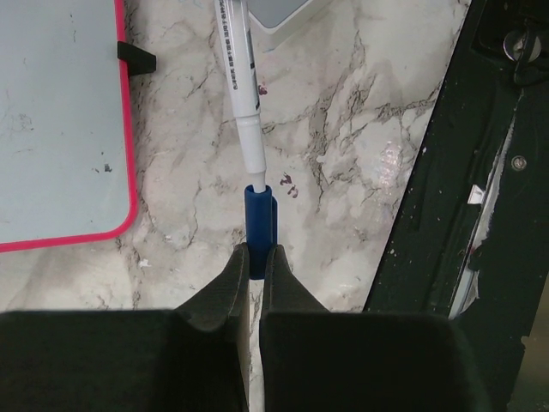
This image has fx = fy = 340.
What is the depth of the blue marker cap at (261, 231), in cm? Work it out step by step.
Real span: about 1.2 cm
Edges: (246, 232), (276, 231)
Apparent span = sqrt((276 - 246)^2 + (232 - 231)^2) = 30 px
Depth = focal length * real span / apparent span = 340 * 1.2 / 30 = 13.6 cm
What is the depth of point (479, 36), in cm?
27.9
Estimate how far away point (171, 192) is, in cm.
27.4
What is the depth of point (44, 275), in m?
0.27
